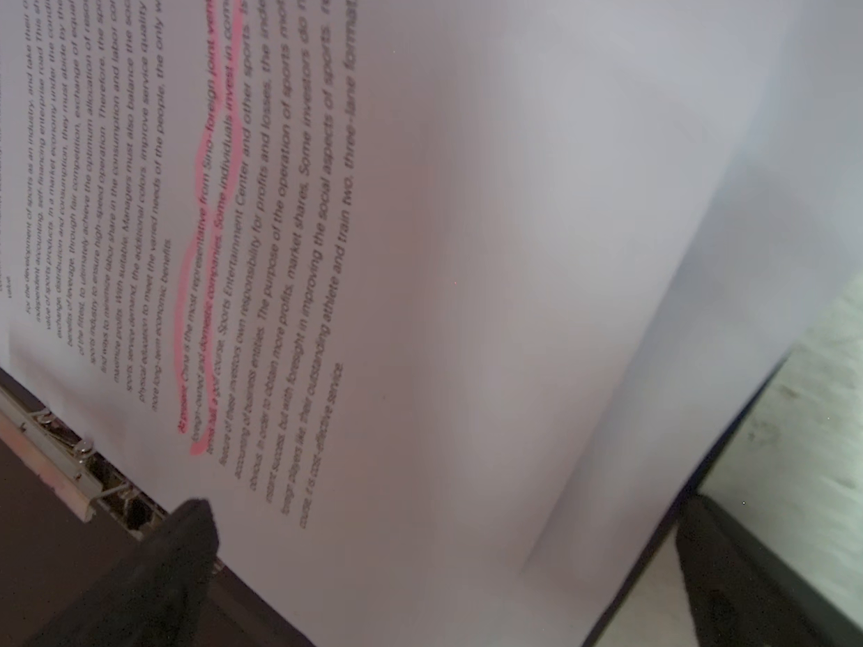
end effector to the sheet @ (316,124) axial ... 0.05 metres.
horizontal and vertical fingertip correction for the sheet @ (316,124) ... 0.03 metres left and 0.07 metres up.
